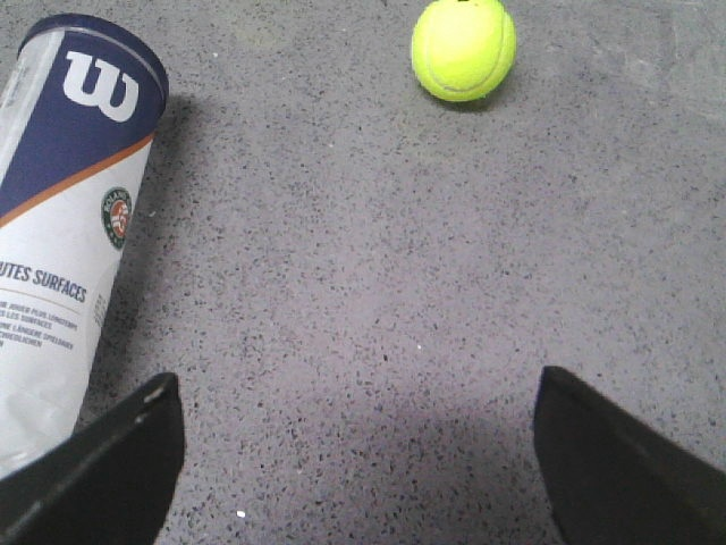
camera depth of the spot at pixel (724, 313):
32 centimeters.
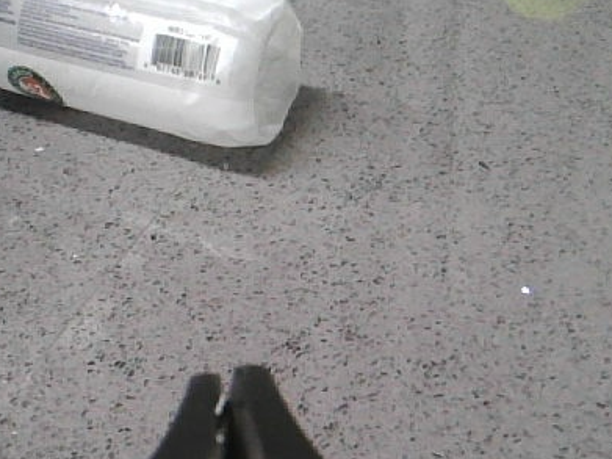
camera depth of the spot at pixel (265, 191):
34 centimeters.
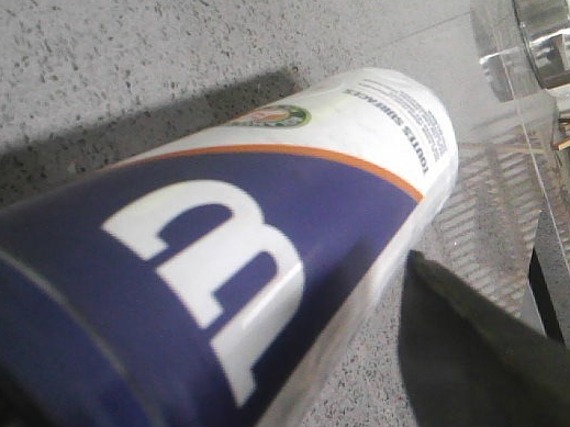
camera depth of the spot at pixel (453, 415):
9 centimeters.
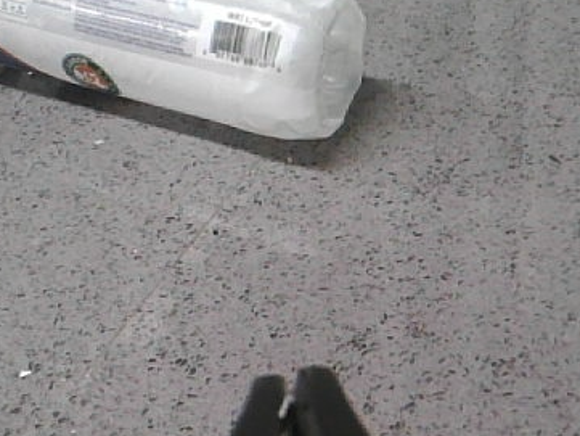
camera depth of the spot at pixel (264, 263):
31 centimeters.
